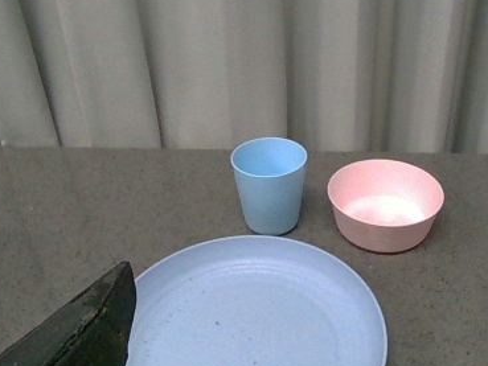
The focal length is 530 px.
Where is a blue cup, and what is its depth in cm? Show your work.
Pixel: (269, 164)
Opposite edges: (237, 186), (302, 186)
Size in pixels = 302 - 237 = 65 px
Real size ~ 6.4 cm
Depth = focal length * real size / size in pixels = 530 * 6.4 / 65 = 52.2 cm
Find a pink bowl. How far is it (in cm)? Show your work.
Pixel: (386, 202)
Opposite edges: (333, 206), (441, 206)
Size in pixels = 441 - 333 = 108 px
Real size ~ 11.2 cm
Depth = focal length * real size / size in pixels = 530 * 11.2 / 108 = 55.0 cm
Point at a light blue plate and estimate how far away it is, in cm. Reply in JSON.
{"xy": [258, 358], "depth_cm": 41.1}
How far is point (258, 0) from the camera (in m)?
0.61
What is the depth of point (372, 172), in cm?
59.6
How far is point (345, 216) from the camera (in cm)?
51.1
